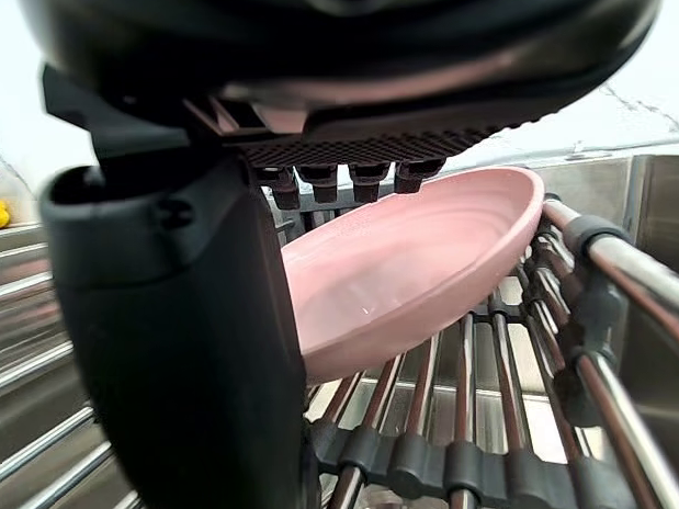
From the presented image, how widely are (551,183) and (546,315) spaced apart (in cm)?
17.0

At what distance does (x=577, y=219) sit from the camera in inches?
3.45

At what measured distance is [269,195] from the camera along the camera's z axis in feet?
0.99

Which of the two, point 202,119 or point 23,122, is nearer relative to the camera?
point 202,119

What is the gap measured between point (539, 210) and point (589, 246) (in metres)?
0.03

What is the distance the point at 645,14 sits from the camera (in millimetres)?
42

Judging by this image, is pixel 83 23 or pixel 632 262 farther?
pixel 632 262

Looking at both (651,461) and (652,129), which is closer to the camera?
(651,461)

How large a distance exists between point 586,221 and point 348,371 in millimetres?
76

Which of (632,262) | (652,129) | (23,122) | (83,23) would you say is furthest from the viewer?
(23,122)

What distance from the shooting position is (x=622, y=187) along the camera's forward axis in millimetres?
234

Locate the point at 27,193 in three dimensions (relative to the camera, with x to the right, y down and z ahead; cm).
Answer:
(-63.8, -12.5, 67.3)

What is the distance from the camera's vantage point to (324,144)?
6.4 cm

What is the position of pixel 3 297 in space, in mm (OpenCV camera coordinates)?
(-211, 27, 205)

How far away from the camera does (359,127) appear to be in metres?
0.06

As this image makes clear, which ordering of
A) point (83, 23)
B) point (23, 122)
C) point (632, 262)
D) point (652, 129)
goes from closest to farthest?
point (83, 23) → point (632, 262) → point (652, 129) → point (23, 122)

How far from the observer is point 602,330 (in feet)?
0.27

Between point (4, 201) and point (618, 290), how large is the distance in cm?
101.4

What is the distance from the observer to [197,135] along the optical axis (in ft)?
0.17

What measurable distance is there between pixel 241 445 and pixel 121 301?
0.03 meters

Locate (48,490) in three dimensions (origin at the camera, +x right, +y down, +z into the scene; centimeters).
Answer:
(-11.1, 9.0, 12.2)

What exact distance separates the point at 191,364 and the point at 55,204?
0.094ft

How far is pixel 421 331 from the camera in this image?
0.09 metres
